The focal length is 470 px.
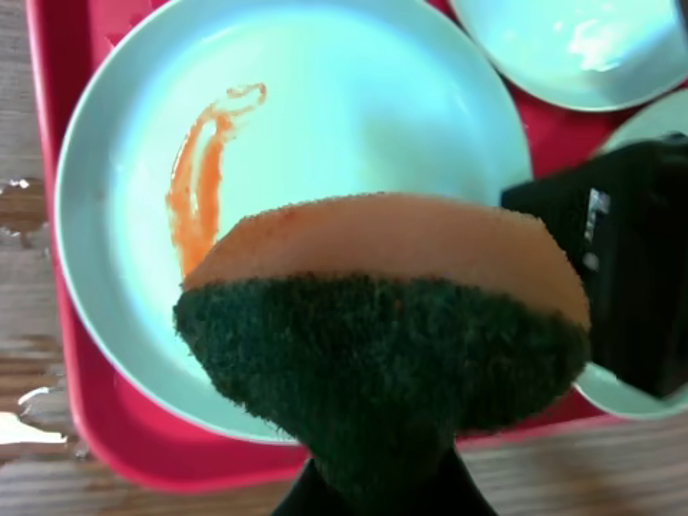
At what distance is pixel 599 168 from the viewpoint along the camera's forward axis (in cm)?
14.0

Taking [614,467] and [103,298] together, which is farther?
[614,467]

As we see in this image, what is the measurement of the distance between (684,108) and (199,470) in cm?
28.4

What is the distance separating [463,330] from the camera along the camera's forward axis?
0.062 metres

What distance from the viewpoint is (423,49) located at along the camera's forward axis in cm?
18.6

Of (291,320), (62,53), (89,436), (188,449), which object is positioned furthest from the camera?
(188,449)

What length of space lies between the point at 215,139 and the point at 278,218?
12.2 cm

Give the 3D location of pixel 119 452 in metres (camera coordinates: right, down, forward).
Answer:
(-0.088, 0.077, 0.192)

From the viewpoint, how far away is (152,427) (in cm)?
20.2

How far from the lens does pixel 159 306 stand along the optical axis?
193 millimetres

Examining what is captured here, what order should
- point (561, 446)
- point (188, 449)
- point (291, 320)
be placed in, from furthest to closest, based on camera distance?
point (561, 446)
point (188, 449)
point (291, 320)

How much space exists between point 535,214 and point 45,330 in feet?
0.640

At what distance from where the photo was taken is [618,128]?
0.221 m

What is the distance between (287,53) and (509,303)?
0.500 feet

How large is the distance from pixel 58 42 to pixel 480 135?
6.24 inches

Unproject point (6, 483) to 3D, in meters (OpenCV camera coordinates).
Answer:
(-0.135, 0.091, 0.199)

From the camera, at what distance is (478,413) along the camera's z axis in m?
0.069

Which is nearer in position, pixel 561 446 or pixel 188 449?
pixel 188 449

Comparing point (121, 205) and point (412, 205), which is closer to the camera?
point (412, 205)

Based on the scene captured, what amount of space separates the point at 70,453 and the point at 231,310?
0.180 meters

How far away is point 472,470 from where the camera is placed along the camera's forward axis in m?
0.255

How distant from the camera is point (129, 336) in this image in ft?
0.619

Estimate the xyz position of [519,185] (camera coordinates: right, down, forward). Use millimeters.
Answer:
(75, -31, 192)
